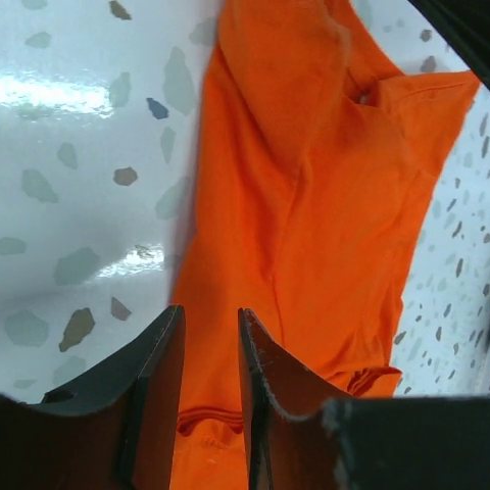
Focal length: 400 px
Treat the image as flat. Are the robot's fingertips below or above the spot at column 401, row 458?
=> above
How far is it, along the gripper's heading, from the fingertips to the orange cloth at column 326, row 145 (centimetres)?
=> roughly 10.5 centimetres
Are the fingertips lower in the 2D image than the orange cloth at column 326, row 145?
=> yes
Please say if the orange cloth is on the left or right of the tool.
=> right
